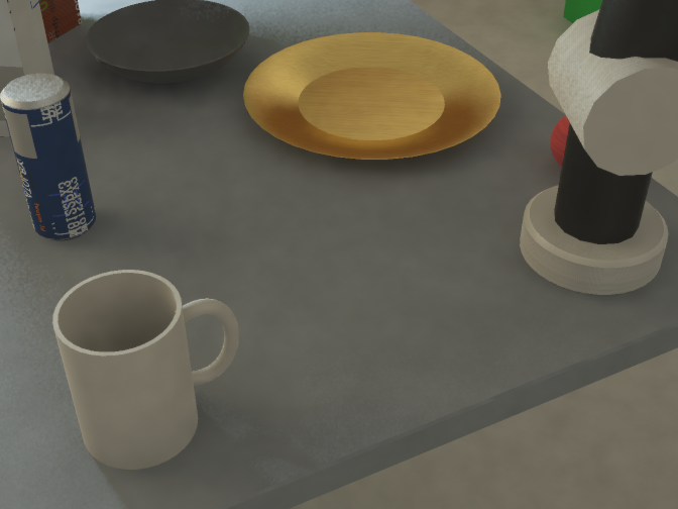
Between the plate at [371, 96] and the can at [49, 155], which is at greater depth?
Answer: The plate.
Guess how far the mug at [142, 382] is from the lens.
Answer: Approx. 55.8 centimeters.
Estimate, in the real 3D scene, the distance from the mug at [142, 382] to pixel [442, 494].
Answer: Approx. 99.3 centimeters.
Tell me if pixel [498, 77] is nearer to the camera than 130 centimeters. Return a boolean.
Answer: True
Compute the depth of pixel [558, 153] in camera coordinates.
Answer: Approx. 84.6 centimeters.
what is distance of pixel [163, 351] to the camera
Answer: Approx. 55.7 centimeters.
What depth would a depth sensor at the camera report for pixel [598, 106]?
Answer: Approx. 63.3 centimeters.
